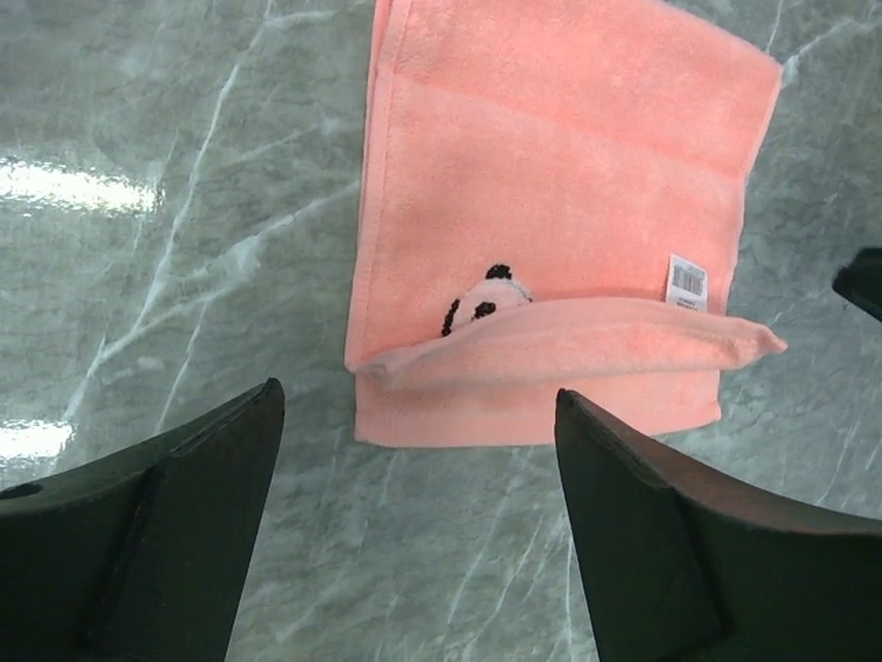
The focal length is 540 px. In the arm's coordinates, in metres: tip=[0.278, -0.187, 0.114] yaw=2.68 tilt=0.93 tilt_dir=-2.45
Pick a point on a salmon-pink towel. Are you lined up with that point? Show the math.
Salmon-pink towel: at (558, 145)
Spot straight below the gripper: (317, 360)
Error right in the picture ~ 0.125 m
Error up in the picture ~ 0.109 m
Picture right, in the arm's axes = (cos(yaw), sin(yaw)) = (cos(2.68), sin(2.68)) = (-0.895, 0.445)
Picture up, in the arm's axes = (-sin(yaw), cos(yaw)) = (-0.445, -0.895)
Move = error right * picture right + error up * picture up = 0.125 * (-0.895, 0.445) + 0.109 * (-0.445, -0.895) = (-0.160, -0.042) m
New position = tip + move = (0.278, -0.187) + (-0.160, -0.042) = (0.118, -0.229) m
Distance to move = sqrt((-0.160)**2 + (-0.042)**2) = 0.165 m
Lined up (within 0.02 m)? 0.165 >= 0.02, so no
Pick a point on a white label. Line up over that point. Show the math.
White label: at (686, 279)
Spot straight below the gripper: (317, 360)
Error right in the picture ~ 0.223 m
Error up in the picture ~ 0.042 m
Picture right, in the arm's axes = (cos(yaw), sin(yaw)) = (cos(2.68), sin(2.68)) = (-0.895, 0.445)
Picture up, in the arm's axes = (-sin(yaw), cos(yaw)) = (-0.445, -0.895)
Move = error right * picture right + error up * picture up = 0.223 * (-0.895, 0.445) + 0.042 * (-0.445, -0.895) = (-0.218, 0.062) m
New position = tip + move = (0.278, -0.187) + (-0.218, 0.062) = (0.060, -0.125) m
Distance to move = sqrt((-0.218)**2 + 0.062**2) = 0.227 m
Lined up already (within 0.02 m)? 0.227 >= 0.02, so no
